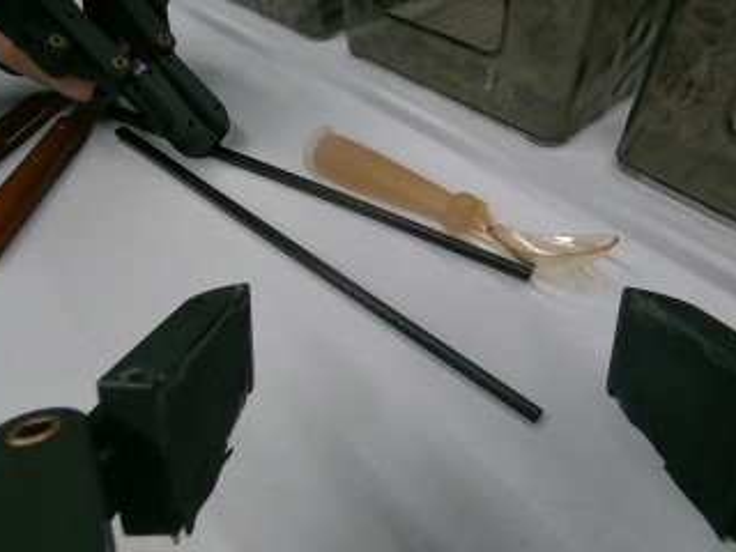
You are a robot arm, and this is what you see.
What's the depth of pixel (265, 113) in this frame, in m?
0.262 m
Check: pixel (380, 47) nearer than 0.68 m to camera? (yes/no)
Yes
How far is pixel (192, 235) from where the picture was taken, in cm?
20.6 cm
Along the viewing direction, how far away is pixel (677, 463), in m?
0.078 m
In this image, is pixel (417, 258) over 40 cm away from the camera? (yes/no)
No
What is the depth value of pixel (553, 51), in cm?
19.6 cm
